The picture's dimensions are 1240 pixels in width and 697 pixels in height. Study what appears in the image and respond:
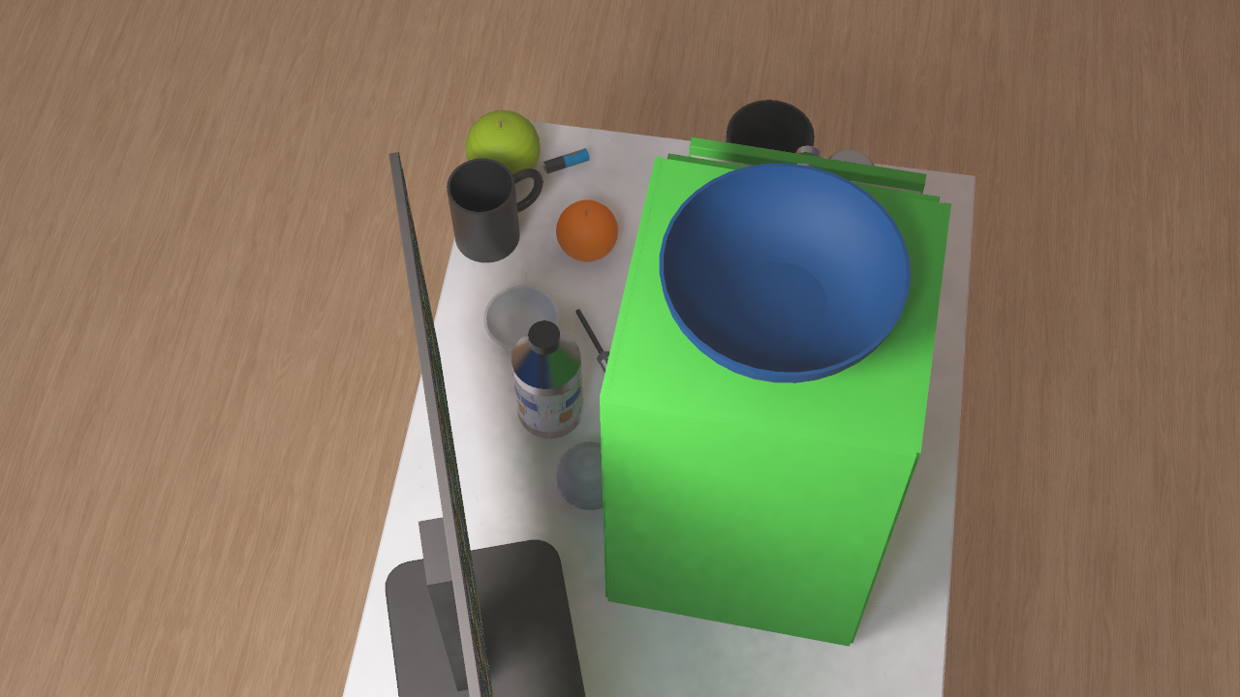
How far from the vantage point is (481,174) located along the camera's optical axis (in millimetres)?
1750

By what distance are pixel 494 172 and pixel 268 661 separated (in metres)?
0.867

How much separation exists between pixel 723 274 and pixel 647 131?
1.444 meters

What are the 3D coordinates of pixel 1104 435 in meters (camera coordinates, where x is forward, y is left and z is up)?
(2.418, -0.706, -0.126)

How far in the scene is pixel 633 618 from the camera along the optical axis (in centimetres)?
158.1

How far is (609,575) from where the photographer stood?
60.22 inches

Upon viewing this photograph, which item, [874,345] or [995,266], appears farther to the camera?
[995,266]

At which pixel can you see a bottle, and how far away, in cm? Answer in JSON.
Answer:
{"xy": [547, 380], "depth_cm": 157.7}

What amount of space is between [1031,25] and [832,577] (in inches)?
64.27

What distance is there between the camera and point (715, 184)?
1256 mm

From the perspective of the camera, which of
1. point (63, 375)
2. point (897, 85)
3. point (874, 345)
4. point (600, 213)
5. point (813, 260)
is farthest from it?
point (897, 85)

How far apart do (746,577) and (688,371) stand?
0.300m

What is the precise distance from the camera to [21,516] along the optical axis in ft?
7.745

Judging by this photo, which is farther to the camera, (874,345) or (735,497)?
(735,497)

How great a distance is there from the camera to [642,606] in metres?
1.583

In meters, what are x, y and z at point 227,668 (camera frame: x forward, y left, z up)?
(2.250, 0.532, -0.434)

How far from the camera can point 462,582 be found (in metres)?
1.107

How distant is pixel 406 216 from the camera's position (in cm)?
125.1
